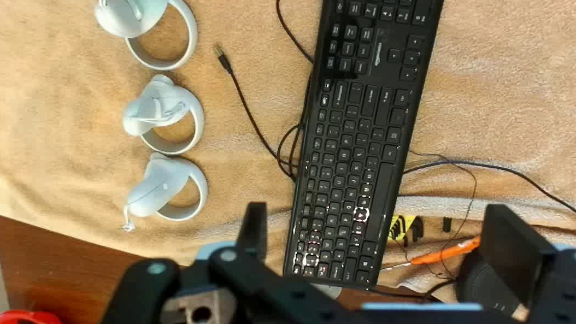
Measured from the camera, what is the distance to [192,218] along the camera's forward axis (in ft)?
2.02

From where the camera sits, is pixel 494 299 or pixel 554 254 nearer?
pixel 554 254

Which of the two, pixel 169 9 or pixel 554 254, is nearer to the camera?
pixel 554 254

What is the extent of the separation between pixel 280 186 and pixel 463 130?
0.855 ft

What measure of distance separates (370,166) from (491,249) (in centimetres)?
37.8

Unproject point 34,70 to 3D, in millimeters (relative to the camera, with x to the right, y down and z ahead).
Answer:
(-352, -127, 569)

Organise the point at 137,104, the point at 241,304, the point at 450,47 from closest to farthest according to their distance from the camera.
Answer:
the point at 241,304 → the point at 137,104 → the point at 450,47

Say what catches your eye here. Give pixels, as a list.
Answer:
- spatula (330,291)

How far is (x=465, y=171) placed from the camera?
54.0 cm

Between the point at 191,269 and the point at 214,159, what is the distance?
46.9cm

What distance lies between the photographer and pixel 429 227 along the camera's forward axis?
0.58 meters

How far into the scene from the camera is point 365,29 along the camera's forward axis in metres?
0.48

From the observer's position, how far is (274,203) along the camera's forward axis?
0.59 meters

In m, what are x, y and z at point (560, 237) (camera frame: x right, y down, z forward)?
(0.374, 0.104, 0.538)

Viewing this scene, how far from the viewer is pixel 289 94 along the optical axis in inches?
21.17

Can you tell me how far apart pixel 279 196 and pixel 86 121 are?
29.8cm

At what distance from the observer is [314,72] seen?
49.9 centimetres

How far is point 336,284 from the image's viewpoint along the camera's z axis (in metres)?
0.58
